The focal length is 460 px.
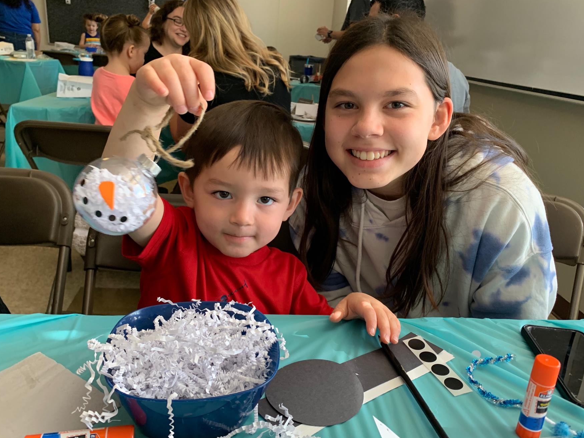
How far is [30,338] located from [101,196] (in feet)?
1.07

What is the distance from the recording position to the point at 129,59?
2.89m

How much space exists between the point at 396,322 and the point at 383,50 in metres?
0.59

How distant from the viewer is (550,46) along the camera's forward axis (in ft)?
8.48

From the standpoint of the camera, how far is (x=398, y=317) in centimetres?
118

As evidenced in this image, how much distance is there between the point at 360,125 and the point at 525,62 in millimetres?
2392

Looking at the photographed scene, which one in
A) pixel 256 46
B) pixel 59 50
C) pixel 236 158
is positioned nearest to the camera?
pixel 236 158

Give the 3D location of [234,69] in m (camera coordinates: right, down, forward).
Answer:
(-0.26, -0.68, 2.12)

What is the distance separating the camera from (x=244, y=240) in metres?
0.96

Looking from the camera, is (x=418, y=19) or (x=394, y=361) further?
(x=418, y=19)

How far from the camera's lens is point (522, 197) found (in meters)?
1.05

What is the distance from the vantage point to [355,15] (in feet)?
14.5

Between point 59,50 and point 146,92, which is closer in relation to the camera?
point 146,92

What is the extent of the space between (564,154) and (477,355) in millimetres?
2191

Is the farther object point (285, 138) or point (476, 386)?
point (285, 138)

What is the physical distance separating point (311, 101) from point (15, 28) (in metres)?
4.52

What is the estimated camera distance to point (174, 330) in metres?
0.59

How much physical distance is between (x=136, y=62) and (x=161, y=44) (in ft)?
1.18

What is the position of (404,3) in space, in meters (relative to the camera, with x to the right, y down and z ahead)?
(0.66, -1.26, 2.70)

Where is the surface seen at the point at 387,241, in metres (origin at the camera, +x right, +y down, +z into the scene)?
(0.25, 0.06, 1.19)

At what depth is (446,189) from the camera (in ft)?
3.67

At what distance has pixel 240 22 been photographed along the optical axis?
2203 millimetres

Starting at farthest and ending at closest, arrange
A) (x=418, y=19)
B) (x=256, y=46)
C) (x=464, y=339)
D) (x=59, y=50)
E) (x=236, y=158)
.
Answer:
1. (x=59, y=50)
2. (x=256, y=46)
3. (x=418, y=19)
4. (x=236, y=158)
5. (x=464, y=339)
